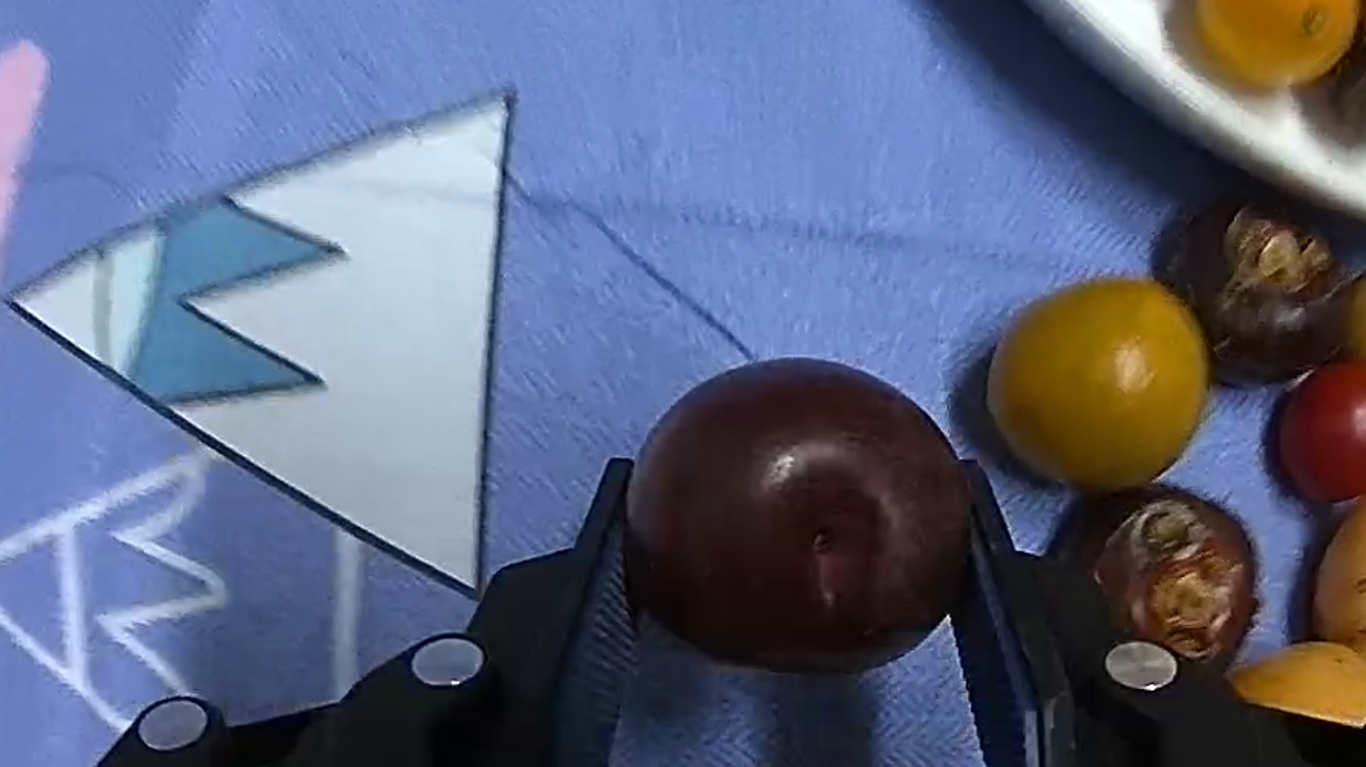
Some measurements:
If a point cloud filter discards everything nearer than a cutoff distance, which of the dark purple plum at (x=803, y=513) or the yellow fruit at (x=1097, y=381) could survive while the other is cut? The yellow fruit
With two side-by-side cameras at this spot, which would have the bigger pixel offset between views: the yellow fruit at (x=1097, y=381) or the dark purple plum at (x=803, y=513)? The dark purple plum
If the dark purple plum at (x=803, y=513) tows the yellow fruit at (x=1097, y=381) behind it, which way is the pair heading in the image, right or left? Left
